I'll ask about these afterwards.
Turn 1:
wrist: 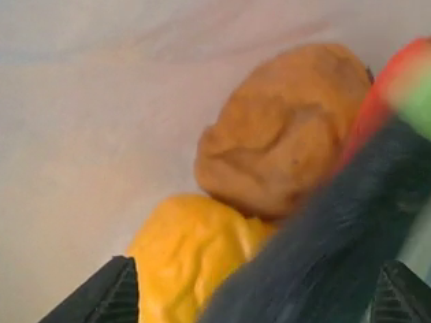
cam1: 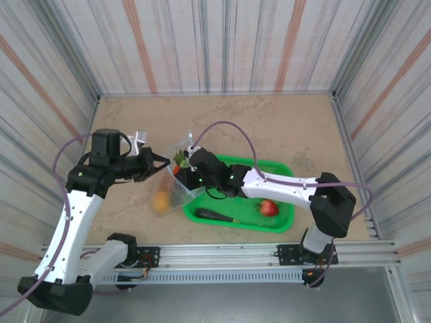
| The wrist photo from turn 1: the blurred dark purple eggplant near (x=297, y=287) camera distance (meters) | 0.122 |
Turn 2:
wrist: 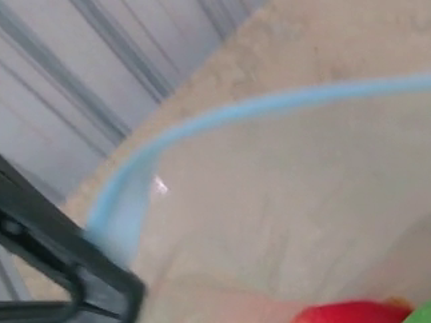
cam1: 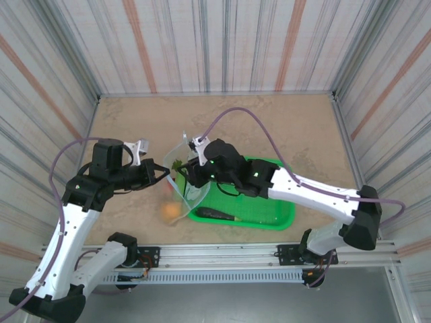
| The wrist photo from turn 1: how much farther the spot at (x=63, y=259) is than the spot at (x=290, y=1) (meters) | 0.051 |
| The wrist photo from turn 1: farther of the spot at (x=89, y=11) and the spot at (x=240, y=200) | spot at (x=89, y=11) |
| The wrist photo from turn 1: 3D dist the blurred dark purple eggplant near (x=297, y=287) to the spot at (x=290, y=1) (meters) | 0.218 |
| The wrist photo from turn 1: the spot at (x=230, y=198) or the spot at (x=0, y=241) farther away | spot at (x=0, y=241) |
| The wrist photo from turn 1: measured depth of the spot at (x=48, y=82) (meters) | 0.406 |
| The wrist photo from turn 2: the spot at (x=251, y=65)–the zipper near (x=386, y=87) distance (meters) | 0.164 |
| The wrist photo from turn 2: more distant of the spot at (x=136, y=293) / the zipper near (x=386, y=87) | zipper near (x=386, y=87) |
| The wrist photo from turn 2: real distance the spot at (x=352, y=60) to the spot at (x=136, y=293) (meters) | 0.432 |
